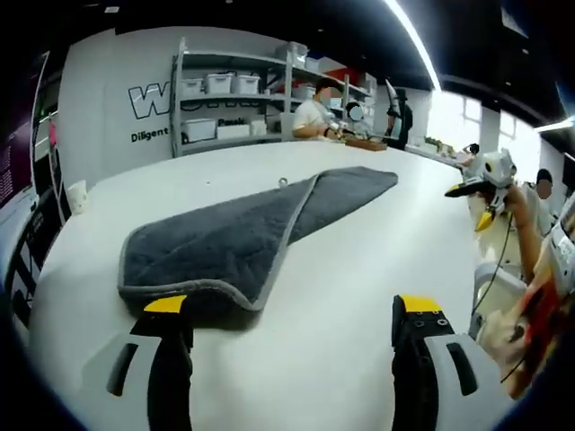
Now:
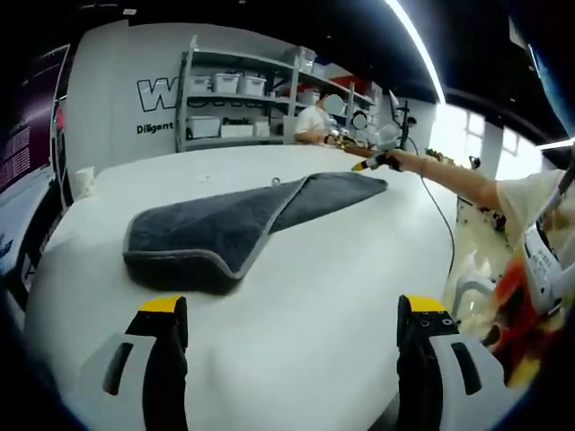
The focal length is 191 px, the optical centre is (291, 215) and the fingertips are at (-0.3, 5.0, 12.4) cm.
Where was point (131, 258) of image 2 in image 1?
[127, 294]
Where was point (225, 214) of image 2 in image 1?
[234, 226]
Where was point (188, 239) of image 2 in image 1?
[193, 262]
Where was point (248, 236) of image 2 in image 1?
[264, 252]
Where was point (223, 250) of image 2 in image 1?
[236, 275]
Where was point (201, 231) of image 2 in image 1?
[208, 251]
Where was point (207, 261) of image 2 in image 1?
[218, 293]
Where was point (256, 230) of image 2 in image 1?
[272, 244]
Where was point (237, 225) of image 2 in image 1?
[249, 239]
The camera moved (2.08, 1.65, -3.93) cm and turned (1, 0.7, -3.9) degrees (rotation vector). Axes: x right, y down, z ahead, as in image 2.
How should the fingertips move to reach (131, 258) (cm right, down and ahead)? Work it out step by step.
In image 1: (127, 294)
Lens distortion: too large to triangulate
Depth ≈ 16.1 cm
Right of the camera ≈ -18.7 cm
Down from the camera ≈ 5.0 cm
From the fingertips = (right, down, depth) - fingertips = (-18.7, 5.0, 16.1) - (-0.3, 5.0, 12.4) = (-18.4, 0.0, 3.7) cm
Would closing now pinch that exact spot? no
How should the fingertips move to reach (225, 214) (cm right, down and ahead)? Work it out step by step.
In image 1: (234, 226)
Lens distortion: too large to triangulate
Depth ≈ 29.6 cm
Right of the camera ≈ -10.6 cm
Down from the camera ≈ -0.2 cm
From the fingertips = (right, down, depth) - fingertips = (-10.6, -0.2, 29.6) - (-0.3, 5.0, 12.4) = (-10.3, -5.2, 17.2) cm
Would closing now pinch that exact spot? no
